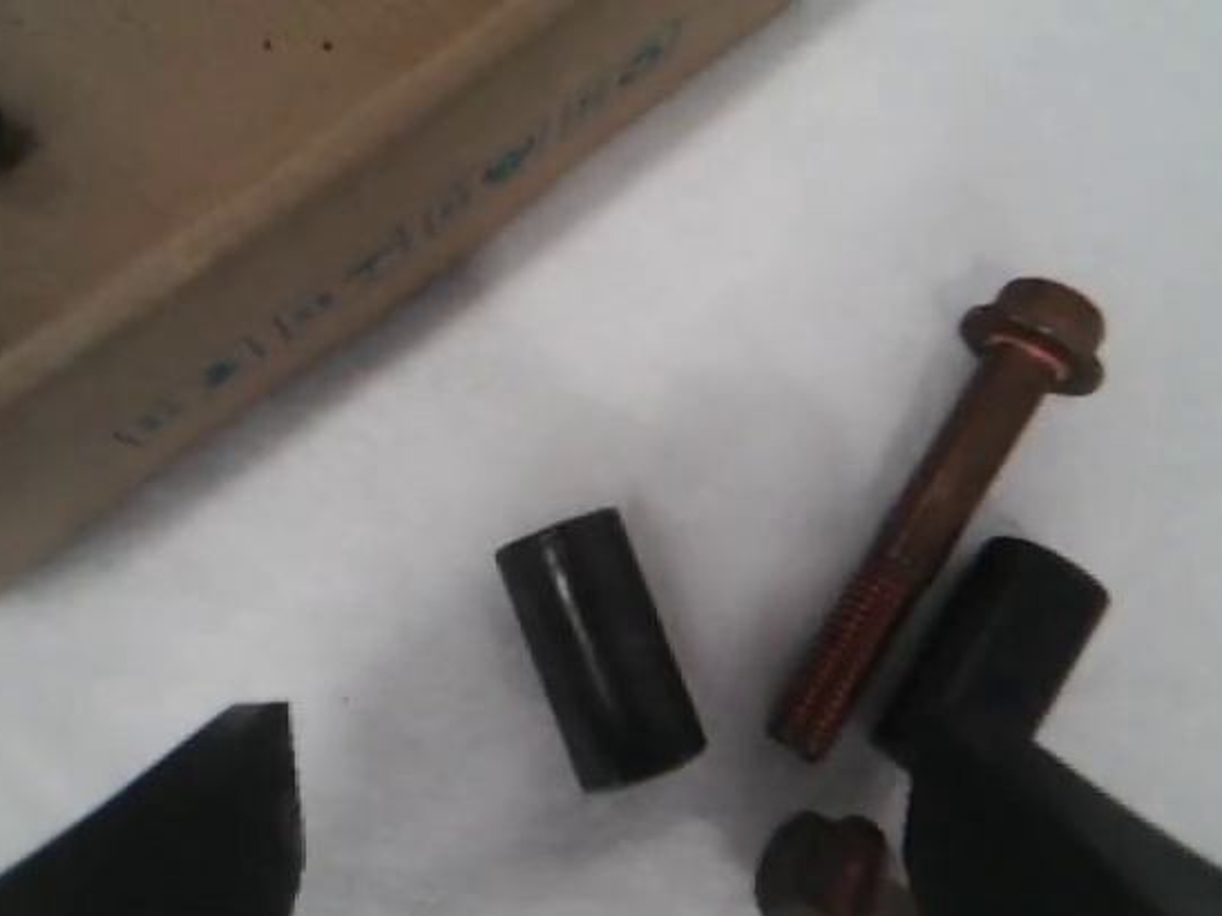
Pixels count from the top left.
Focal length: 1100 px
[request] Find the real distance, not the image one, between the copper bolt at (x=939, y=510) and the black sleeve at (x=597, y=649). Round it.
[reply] 5cm
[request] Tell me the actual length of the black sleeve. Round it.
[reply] 3cm
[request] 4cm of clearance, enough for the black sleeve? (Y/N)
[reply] Y
